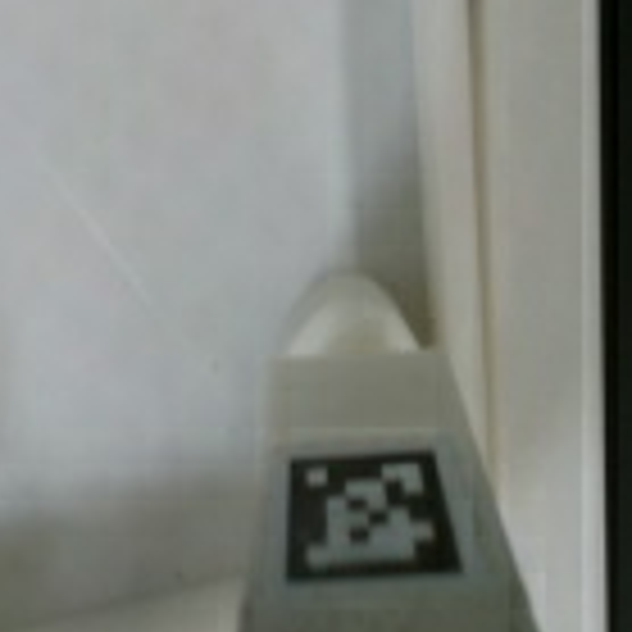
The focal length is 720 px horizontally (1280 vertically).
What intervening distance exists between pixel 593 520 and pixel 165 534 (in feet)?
0.294

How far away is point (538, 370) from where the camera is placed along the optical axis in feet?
0.433

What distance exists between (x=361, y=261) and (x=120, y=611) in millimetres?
69

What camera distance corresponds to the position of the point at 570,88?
5.05 inches

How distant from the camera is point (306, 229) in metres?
0.155

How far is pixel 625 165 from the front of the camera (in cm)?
15.7

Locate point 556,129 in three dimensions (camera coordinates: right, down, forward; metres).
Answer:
(0.043, -0.019, 0.129)

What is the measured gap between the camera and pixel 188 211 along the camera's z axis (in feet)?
0.508

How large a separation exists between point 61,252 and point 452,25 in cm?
8.6

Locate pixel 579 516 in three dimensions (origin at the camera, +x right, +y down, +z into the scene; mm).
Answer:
(50, 21, 134)

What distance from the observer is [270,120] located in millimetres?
154

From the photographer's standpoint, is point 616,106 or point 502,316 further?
point 616,106

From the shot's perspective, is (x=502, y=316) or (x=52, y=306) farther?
(x=52, y=306)

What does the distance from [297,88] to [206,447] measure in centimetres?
4.8

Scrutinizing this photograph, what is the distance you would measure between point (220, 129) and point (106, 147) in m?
0.024

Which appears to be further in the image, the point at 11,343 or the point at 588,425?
the point at 11,343

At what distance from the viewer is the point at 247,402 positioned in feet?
0.519

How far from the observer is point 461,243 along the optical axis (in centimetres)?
13.0

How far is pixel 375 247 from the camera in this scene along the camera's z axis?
0.511ft

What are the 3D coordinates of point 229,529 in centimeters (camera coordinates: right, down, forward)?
(-1.9, 2.7, 16.0)

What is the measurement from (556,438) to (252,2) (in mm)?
79
